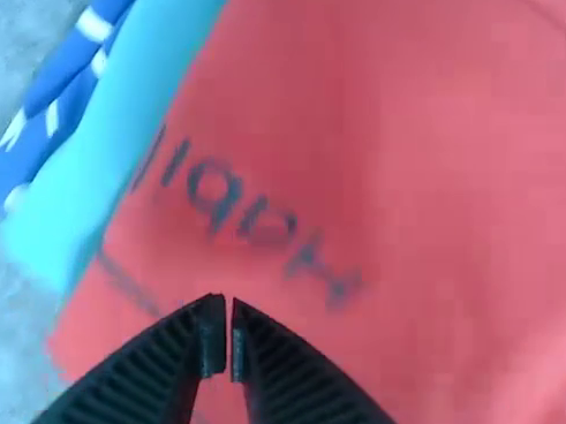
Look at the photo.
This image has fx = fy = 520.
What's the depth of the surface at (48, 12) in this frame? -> 6 inches
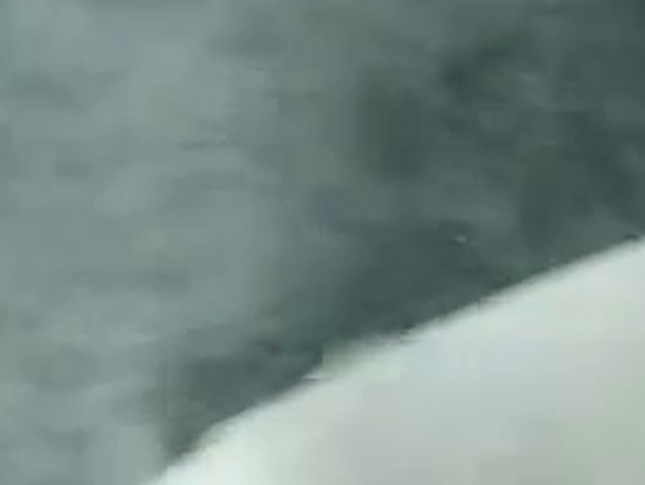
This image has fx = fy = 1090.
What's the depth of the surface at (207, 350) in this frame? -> 6 inches
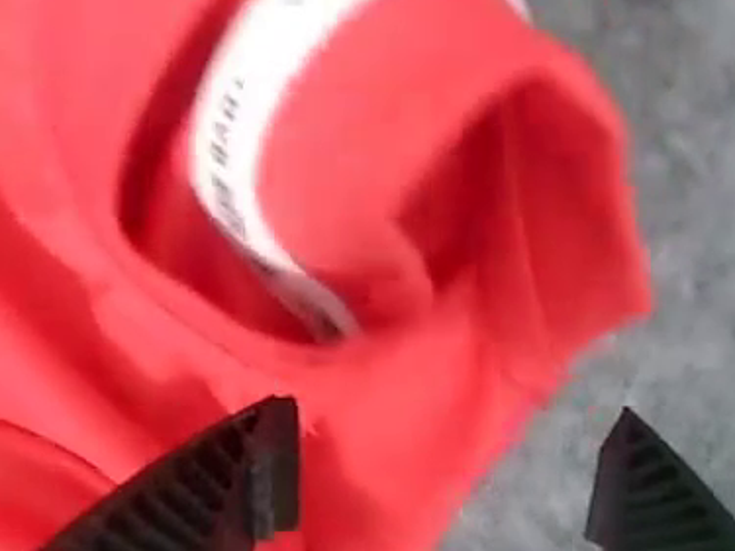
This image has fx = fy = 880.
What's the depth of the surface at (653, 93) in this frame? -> 5 inches
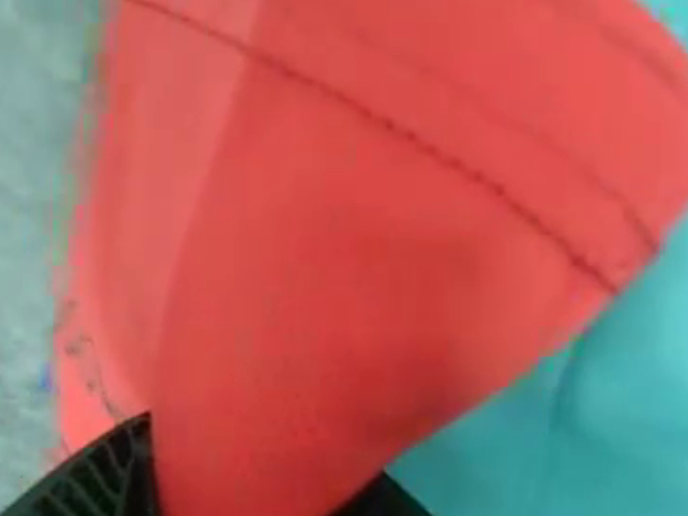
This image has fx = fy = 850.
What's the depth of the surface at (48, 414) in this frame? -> 10 inches
